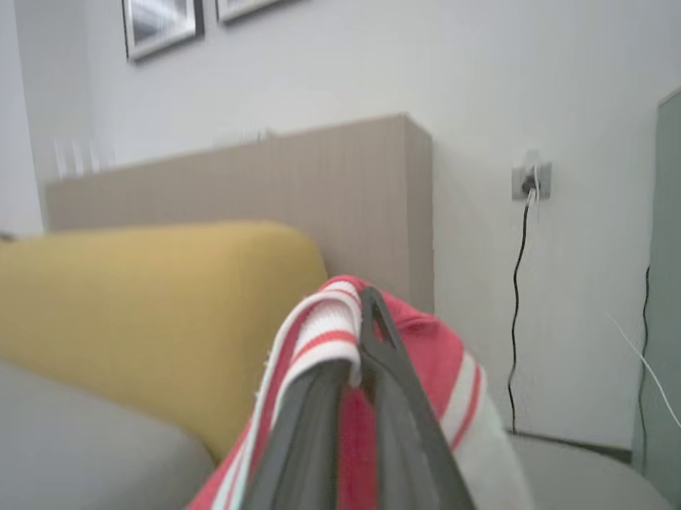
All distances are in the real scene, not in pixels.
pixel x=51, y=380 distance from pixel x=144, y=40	128.2 cm
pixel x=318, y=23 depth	110.1 cm
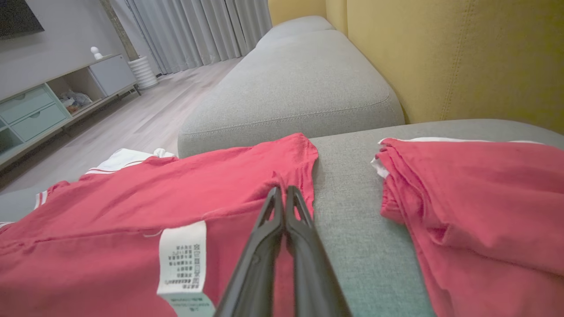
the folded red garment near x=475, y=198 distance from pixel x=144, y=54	402.4 cm
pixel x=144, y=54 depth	305.9 cm
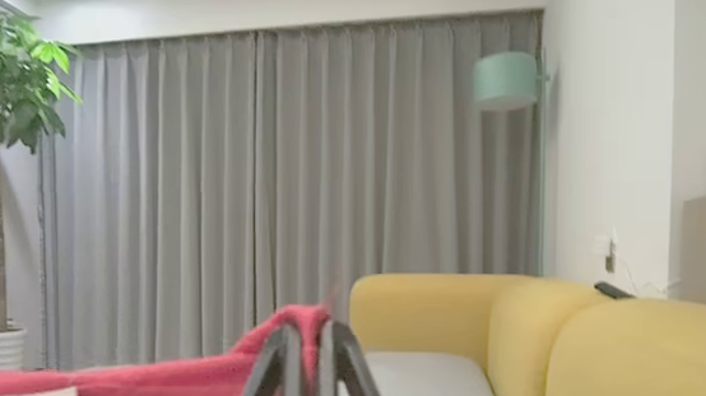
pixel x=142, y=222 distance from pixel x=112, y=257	28.2 cm
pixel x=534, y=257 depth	333.3 cm
